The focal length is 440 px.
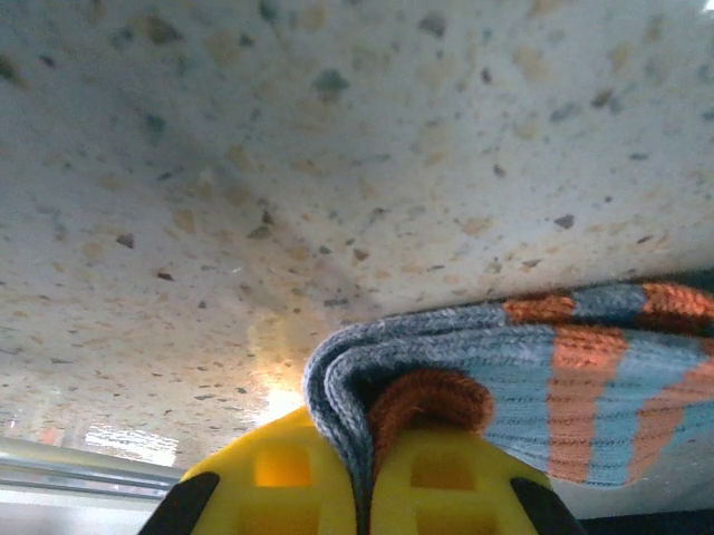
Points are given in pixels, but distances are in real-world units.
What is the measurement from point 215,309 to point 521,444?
3.22 inches

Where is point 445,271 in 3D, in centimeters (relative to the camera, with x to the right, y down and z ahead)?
(1.3, 0.1, 6.4)

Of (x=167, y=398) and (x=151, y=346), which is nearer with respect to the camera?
(x=151, y=346)

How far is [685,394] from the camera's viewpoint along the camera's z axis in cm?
8.6

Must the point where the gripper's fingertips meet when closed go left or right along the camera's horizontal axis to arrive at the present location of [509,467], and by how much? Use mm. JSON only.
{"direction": "right", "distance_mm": 21}

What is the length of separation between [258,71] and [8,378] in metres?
0.09

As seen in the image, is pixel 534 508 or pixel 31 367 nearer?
pixel 534 508

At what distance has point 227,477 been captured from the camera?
0.06 metres

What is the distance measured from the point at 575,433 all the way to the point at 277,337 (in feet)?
0.25

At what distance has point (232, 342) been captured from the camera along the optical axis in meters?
0.08

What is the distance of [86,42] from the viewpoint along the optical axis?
34mm

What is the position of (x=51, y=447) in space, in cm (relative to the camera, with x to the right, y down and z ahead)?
(-9.6, 5.7, 13.5)

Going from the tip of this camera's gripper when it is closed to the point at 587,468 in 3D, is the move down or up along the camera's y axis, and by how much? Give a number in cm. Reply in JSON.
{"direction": "down", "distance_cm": 2.0}

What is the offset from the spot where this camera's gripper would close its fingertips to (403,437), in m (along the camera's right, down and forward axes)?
(0.007, -0.005, -0.019)

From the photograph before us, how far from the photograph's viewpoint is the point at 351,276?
0.209 ft

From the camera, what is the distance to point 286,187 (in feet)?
0.16

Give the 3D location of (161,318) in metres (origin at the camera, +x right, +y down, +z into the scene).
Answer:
(-0.032, 0.008, 0.071)

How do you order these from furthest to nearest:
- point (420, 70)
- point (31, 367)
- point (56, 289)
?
point (31, 367), point (56, 289), point (420, 70)

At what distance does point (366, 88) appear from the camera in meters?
0.04

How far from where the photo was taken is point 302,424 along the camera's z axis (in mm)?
79

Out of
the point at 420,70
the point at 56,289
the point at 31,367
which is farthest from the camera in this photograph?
the point at 31,367

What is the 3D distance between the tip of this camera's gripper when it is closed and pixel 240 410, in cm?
3.9

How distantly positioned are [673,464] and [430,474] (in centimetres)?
23.5

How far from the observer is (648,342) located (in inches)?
2.82

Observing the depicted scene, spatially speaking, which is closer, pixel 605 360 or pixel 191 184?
pixel 191 184

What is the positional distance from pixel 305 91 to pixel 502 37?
17 mm
